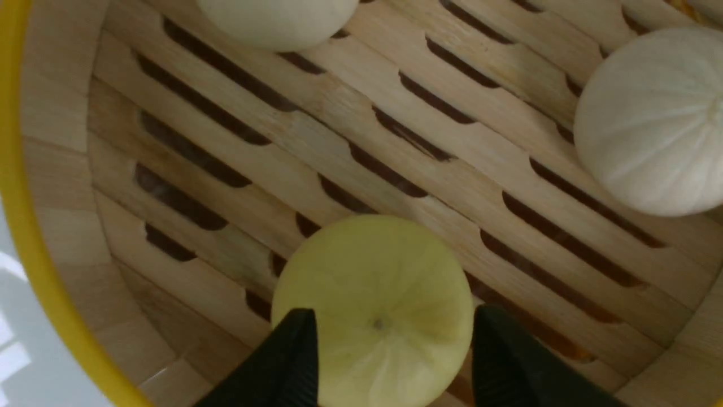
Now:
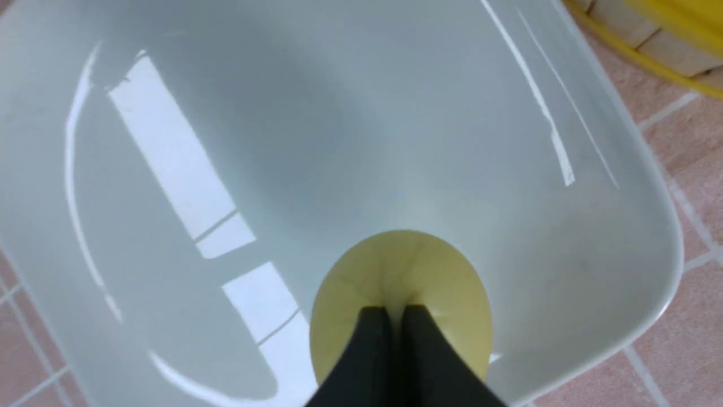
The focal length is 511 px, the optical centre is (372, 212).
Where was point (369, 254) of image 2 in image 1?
moved
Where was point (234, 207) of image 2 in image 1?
out of view
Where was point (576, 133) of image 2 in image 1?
out of view
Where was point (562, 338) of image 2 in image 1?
out of view
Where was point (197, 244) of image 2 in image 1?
out of view
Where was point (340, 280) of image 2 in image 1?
moved
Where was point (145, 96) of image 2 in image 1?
out of view
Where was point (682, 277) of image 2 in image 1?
out of view
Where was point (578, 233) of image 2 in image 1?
out of view
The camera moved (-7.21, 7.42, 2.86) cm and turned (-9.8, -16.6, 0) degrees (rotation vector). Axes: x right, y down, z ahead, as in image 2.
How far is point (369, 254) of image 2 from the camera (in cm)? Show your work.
Match in image 1: it moved, so can't triangulate
Estimated depth ≈ 12.6 cm
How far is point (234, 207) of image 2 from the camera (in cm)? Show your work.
Match in image 1: out of view, so can't triangulate
Estimated depth ≈ 22.0 cm
